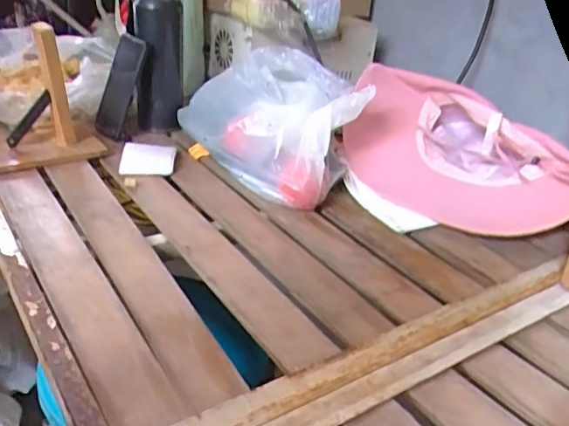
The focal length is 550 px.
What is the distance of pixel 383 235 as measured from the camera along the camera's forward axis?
0.761 m

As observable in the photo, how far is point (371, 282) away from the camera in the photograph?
655mm

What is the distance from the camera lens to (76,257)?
59.8 cm

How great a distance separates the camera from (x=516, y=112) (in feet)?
3.708

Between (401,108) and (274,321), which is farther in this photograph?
(401,108)

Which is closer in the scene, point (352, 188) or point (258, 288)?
point (258, 288)

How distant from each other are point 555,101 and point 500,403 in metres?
0.799

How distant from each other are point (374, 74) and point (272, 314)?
524 mm

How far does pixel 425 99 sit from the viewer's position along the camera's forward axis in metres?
0.975

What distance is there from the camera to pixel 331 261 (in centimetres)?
70.0

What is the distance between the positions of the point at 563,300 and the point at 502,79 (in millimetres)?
622

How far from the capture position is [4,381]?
2.695 ft

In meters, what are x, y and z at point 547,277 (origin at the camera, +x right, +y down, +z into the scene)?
(0.335, 0.082, 0.702)

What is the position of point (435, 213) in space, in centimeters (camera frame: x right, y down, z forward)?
(24.3, 0.1, 88.7)

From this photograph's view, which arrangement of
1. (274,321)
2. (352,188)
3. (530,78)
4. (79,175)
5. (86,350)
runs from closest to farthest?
(86,350) < (274,321) < (79,175) < (352,188) < (530,78)

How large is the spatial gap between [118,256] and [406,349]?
1.076ft

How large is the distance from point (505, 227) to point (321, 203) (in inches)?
11.44

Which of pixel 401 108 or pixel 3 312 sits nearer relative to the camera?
pixel 3 312

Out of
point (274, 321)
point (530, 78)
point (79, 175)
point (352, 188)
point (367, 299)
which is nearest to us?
point (274, 321)

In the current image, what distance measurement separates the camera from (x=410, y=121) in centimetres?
96.2

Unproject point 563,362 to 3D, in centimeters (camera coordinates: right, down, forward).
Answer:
(27.9, 15.0, 55.2)

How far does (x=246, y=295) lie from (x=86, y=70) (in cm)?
52.3

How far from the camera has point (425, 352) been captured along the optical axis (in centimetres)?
54.0
